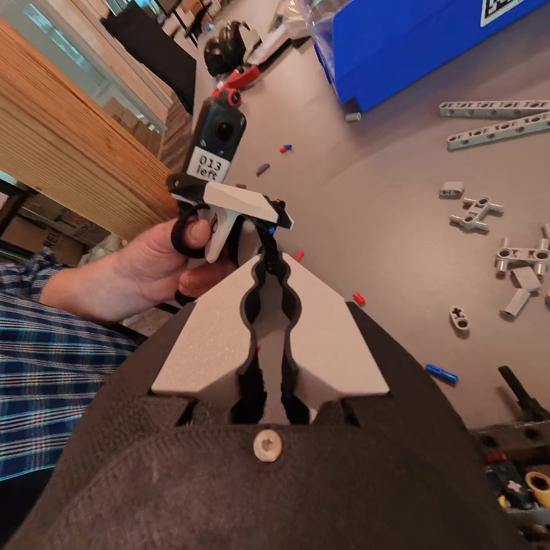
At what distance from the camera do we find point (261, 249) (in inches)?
7.25

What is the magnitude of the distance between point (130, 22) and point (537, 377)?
4.026 ft

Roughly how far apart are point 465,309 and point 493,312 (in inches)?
0.51

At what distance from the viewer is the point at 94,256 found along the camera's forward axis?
7.101 ft

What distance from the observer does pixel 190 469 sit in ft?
0.15

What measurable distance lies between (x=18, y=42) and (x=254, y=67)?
0.42 metres

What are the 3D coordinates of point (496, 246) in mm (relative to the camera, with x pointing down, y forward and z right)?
(-19, 164, 148)

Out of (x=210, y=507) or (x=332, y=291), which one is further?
(x=332, y=291)

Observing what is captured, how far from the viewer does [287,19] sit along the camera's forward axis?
31.7 centimetres

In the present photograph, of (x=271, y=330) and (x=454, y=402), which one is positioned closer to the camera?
(x=454, y=402)

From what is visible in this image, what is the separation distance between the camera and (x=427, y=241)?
189 mm

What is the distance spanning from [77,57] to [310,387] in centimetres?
475.5

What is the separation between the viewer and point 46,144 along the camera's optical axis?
44.9 centimetres

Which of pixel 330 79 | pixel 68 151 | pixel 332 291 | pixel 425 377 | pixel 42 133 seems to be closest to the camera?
pixel 425 377

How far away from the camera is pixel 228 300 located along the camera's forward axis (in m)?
0.09

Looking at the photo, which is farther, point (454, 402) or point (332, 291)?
point (454, 402)

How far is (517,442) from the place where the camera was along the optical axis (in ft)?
0.34

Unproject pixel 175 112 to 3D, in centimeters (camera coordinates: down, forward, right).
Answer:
(-266.1, 397.0, -163.1)

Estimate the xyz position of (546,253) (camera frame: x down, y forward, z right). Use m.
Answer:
(-0.012, 0.144, 0.158)

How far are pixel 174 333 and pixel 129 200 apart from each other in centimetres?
61.1

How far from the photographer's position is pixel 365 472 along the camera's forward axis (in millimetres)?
45

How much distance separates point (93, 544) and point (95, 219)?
71.5 cm

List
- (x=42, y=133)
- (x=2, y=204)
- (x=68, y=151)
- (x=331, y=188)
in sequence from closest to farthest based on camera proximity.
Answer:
(x=331, y=188) < (x=42, y=133) < (x=68, y=151) < (x=2, y=204)
